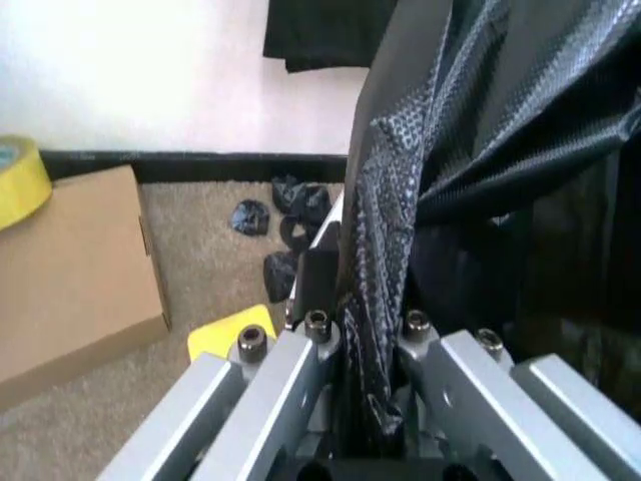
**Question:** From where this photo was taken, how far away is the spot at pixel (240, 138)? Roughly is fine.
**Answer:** 516 mm.

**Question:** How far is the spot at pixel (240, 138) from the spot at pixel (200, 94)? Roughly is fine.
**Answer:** 86 mm.

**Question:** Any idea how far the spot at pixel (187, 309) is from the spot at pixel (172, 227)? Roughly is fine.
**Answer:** 108 mm.

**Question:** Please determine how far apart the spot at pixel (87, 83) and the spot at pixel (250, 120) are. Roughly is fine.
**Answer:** 209 mm.

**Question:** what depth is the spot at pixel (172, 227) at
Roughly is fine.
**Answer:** 513 mm.

